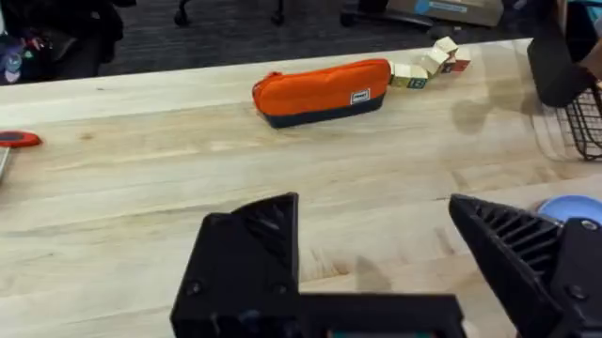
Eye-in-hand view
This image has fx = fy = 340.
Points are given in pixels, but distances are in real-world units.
line length the spot at (361, 141) to the spot at (66, 177)	482 millimeters
depth of the spot at (180, 185)	542 millimeters
camera range to the spot at (66, 177)	538 millimeters
depth to the spot at (403, 69)	626 millimeters
farther from lens, the spot at (123, 268) or the spot at (152, 143)	the spot at (152, 143)
the spot at (314, 18) camera range	1861 millimeters
distance from camera to the spot at (361, 141)	592 millimeters
